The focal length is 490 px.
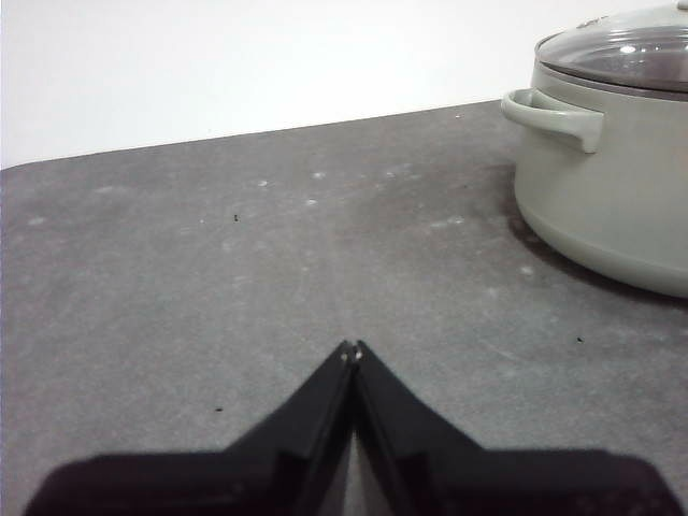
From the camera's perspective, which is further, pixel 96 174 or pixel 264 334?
pixel 96 174

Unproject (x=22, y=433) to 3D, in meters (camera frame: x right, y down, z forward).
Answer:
(-0.184, 0.098, 0.272)

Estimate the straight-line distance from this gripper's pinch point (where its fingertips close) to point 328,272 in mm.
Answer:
252

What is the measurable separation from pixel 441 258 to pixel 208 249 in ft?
0.660

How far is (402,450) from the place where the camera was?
0.076 metres

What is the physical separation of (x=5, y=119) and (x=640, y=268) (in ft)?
2.451

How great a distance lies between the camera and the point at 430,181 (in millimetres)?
514

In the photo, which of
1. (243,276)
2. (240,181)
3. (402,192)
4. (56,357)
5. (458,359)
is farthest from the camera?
(240,181)

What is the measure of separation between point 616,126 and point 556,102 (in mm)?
45

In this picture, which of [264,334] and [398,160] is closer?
[264,334]

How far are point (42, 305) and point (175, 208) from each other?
16.8cm

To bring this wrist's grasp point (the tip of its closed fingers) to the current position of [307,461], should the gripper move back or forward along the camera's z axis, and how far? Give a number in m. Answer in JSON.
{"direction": "back", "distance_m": 0.061}

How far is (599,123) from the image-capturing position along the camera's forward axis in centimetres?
28.4

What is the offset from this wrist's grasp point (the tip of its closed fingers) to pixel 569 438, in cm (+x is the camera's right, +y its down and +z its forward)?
(10.8, 6.2, 11.0)

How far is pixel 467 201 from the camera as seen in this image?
1.528 ft

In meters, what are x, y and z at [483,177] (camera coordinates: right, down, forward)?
(0.136, -0.084, 0.508)

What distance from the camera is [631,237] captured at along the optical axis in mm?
295

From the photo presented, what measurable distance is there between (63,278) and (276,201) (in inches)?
7.92

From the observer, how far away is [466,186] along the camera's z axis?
1.619 feet

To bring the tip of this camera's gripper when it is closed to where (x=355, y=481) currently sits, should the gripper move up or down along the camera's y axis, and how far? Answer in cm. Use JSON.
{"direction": "down", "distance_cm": 7.9}

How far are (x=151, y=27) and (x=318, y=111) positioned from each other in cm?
24.0

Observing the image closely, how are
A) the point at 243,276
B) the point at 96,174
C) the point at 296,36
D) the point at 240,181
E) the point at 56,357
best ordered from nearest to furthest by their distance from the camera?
1. the point at 56,357
2. the point at 243,276
3. the point at 240,181
4. the point at 96,174
5. the point at 296,36

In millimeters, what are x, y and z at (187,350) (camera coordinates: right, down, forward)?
(-107, 60, 319)

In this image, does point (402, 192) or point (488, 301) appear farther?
point (402, 192)

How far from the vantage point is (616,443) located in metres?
0.239

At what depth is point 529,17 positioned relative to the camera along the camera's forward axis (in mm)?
706

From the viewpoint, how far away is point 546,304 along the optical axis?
1.080ft
